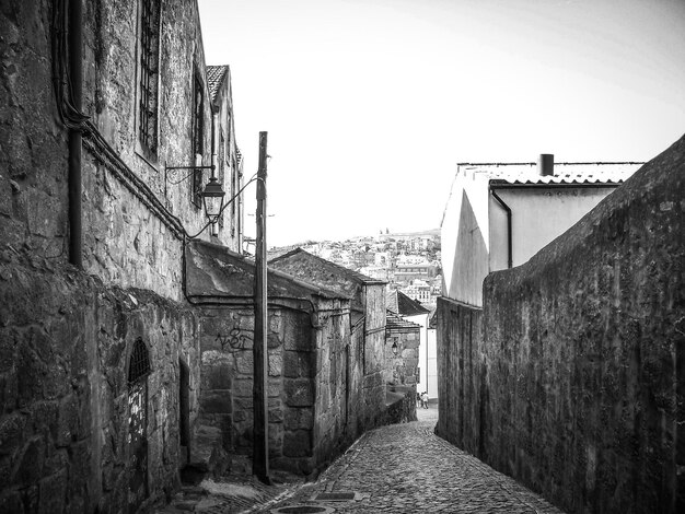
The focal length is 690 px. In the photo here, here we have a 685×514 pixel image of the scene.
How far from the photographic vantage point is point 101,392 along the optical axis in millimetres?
5305

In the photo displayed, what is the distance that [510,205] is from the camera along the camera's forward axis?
47.1 feet

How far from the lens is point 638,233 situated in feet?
18.6

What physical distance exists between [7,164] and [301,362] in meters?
7.11

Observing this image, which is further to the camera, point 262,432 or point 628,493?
point 262,432

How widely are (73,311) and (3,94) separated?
4.83ft

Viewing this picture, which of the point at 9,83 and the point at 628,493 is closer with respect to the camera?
the point at 9,83

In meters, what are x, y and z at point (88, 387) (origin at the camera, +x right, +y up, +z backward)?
(-1.83, -0.94, -4.93)

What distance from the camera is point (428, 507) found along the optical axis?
8.05 m

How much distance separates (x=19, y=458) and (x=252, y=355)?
21.5 ft

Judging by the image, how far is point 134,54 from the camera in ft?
23.1

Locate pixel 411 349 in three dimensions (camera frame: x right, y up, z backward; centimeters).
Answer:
(317, -421, -3123)

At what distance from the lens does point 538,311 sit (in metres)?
8.65

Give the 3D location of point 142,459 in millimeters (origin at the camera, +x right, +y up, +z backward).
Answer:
(-1911, -1943, -6562)

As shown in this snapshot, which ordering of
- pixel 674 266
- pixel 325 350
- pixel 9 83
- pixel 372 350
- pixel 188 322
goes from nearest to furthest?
pixel 9 83
pixel 674 266
pixel 188 322
pixel 325 350
pixel 372 350

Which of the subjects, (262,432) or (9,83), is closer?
(9,83)

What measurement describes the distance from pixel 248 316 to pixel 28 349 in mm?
6420

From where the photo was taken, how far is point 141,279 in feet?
24.0

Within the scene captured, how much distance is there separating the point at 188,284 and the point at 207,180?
2.63 meters

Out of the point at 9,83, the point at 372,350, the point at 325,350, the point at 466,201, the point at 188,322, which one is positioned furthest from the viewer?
the point at 372,350

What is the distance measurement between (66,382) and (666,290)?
4.33 metres

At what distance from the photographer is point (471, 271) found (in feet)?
52.2

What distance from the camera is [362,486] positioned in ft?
33.8
